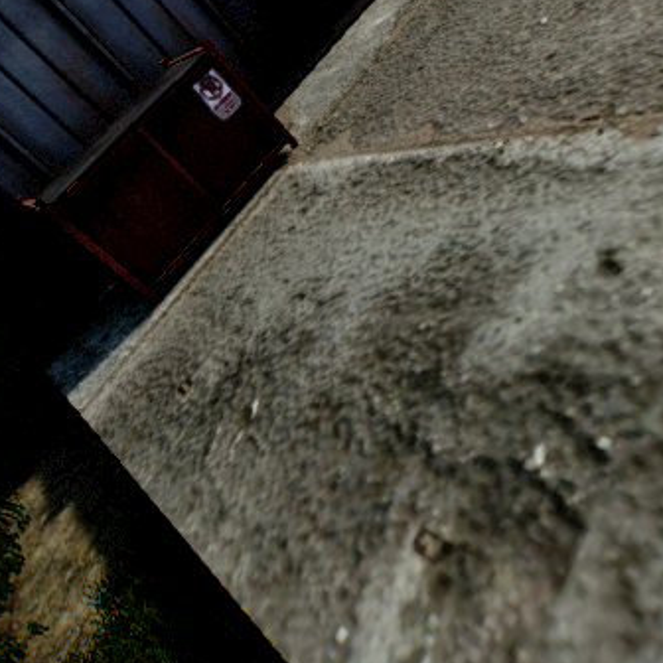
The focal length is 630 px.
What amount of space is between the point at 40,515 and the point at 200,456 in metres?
3.14

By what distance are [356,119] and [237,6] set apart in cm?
285

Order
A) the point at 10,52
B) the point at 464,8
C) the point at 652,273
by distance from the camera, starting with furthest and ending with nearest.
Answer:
the point at 10,52 → the point at 464,8 → the point at 652,273

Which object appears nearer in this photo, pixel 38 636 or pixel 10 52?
pixel 38 636

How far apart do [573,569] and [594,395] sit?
56cm

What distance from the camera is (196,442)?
3611 millimetres

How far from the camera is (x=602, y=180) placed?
2.74m

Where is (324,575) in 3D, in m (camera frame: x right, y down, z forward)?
(-0.02, 0.86, 2.48)

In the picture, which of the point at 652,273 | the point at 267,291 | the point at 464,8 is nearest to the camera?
the point at 652,273

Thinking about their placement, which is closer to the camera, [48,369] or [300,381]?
[300,381]

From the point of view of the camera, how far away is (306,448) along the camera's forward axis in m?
2.97

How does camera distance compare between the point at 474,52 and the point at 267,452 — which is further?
the point at 474,52

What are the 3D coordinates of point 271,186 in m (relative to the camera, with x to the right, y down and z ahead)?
(-0.53, -1.30, 5.43)

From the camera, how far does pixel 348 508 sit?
8.51 ft

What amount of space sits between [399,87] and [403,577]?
395 centimetres

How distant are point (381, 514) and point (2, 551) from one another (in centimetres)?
462

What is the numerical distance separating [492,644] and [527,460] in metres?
0.55

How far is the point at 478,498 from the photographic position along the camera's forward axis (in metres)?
2.23

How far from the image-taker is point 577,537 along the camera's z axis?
6.35ft

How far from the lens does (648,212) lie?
246 centimetres

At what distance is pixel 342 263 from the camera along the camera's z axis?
3.79m

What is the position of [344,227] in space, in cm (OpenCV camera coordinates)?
(9, -70, 406)

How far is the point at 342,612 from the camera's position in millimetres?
2333
